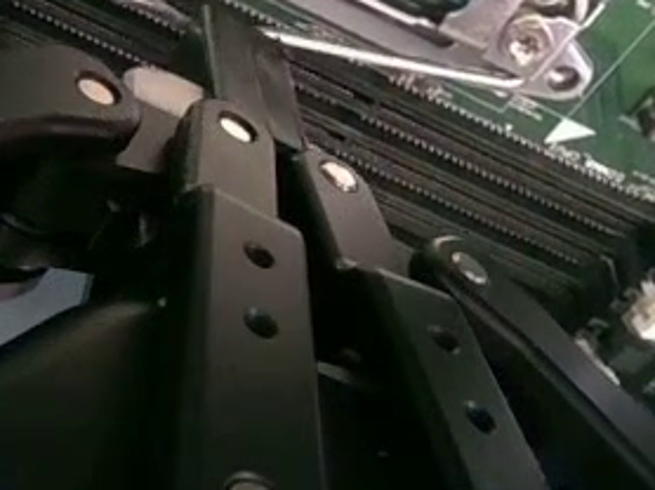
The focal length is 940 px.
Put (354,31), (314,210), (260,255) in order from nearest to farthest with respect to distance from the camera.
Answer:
1. (260,255)
2. (314,210)
3. (354,31)

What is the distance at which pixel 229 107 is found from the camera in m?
0.121

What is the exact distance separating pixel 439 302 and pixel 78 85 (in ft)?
0.156

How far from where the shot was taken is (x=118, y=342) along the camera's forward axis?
84mm

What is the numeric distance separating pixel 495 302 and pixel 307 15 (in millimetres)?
73

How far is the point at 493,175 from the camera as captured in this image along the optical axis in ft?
0.629

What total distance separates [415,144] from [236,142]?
7.8 cm

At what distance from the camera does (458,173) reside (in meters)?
0.192

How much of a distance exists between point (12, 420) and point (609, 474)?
0.208ft

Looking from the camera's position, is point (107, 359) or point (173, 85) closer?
point (107, 359)

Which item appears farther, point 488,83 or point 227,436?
point 488,83

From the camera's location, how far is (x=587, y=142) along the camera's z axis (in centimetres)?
18.7

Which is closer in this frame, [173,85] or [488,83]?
[173,85]

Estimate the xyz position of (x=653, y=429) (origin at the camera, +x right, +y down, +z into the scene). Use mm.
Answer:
(34, 19, 110)

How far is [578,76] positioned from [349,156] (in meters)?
0.045

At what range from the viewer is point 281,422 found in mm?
75

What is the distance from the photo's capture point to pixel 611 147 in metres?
0.188

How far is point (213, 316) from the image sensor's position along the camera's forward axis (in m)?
0.081

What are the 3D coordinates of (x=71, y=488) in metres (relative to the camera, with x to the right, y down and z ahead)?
(-0.019, 0.018, 0.069)

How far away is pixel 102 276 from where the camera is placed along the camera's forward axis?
109 millimetres

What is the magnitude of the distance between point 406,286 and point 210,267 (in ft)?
0.086

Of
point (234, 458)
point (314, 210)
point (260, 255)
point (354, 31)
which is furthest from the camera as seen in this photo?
point (354, 31)

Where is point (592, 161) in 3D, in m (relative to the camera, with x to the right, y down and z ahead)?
(0.050, -0.017, 0.191)
